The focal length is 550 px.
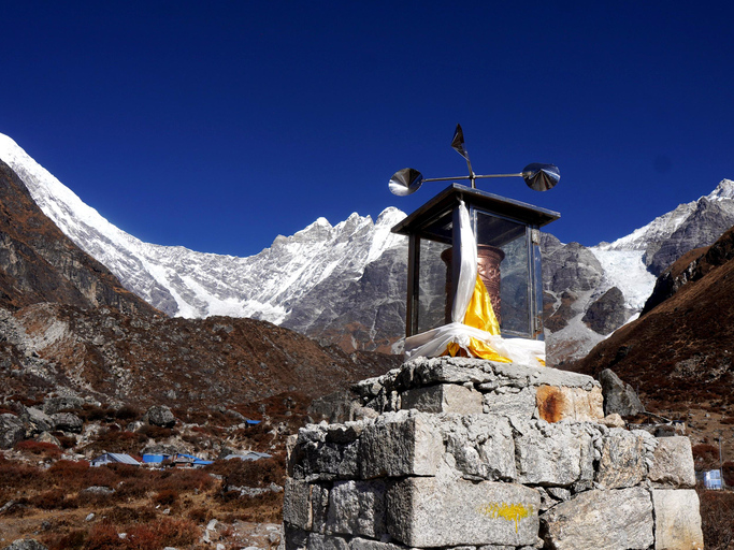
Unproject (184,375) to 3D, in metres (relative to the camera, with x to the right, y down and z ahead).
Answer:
(-13.50, 7.44, 40.64)

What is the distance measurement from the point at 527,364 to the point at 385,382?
1.21 metres

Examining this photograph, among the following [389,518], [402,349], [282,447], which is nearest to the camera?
[389,518]

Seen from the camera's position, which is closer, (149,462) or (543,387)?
(543,387)

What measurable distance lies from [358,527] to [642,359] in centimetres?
5819

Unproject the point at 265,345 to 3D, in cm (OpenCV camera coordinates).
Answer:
(-965, 674, 5242)

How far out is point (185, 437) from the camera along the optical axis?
89.7 ft

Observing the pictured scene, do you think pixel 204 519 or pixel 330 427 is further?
pixel 204 519

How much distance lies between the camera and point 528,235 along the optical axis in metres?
5.08

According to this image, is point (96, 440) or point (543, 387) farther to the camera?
point (96, 440)

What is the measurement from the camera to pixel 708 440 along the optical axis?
25.7 m

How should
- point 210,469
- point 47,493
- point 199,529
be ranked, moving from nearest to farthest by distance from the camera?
point 199,529 → point 47,493 → point 210,469

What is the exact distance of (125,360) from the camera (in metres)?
39.1

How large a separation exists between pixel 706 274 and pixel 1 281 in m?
84.5

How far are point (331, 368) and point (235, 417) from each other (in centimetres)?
2232

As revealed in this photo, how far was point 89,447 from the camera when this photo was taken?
77.0ft

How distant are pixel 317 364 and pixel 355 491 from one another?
5156 centimetres

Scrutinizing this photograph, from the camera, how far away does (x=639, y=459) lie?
13.2ft

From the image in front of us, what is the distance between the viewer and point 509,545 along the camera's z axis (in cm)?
339

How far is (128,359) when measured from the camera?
39.4 metres

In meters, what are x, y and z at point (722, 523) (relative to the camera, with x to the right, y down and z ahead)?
(4.88, 3.41, 7.41)

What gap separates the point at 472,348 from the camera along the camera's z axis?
441cm

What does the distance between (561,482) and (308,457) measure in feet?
6.07
